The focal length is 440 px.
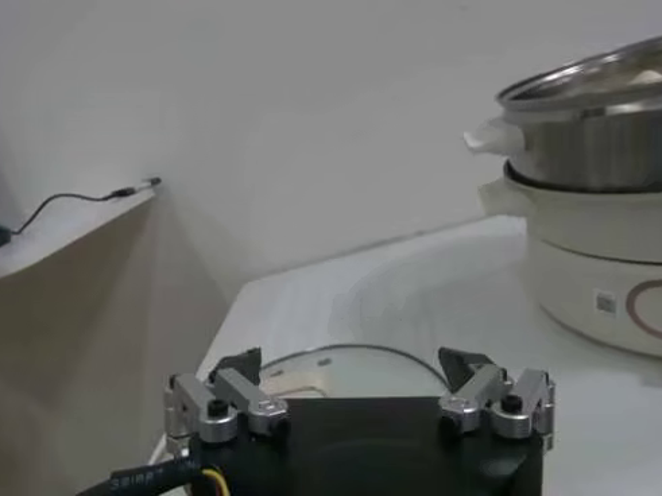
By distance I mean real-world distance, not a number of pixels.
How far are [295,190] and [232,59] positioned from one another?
8.77 inches

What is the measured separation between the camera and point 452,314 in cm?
50.5

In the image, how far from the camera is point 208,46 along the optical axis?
2.206ft

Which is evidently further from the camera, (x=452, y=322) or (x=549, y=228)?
(x=452, y=322)

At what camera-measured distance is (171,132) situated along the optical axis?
0.72m

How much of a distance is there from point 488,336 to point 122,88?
2.133 feet

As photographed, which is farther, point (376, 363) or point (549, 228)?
point (376, 363)

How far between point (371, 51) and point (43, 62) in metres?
0.52

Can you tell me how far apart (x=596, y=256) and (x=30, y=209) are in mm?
863

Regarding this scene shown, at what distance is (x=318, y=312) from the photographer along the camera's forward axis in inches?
23.58

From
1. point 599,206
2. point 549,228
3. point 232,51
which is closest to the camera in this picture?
point 599,206

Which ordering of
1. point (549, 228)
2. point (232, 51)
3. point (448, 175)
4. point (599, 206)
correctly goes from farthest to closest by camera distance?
point (448, 175)
point (232, 51)
point (549, 228)
point (599, 206)

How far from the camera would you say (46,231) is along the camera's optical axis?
22.98 inches

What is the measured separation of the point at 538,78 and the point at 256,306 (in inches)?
18.74

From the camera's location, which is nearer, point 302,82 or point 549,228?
point 549,228

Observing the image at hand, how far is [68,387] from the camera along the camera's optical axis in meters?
0.91

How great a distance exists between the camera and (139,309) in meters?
0.84

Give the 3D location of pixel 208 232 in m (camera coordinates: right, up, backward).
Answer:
(-0.215, 0.027, -0.776)

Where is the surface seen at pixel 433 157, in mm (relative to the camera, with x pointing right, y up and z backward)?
(164, 145, -712)

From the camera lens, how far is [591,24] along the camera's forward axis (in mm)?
634

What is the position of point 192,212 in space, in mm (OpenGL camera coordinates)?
(-240, 62, -764)

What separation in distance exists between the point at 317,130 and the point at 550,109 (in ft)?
1.41

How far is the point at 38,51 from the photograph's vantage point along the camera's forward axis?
0.69m
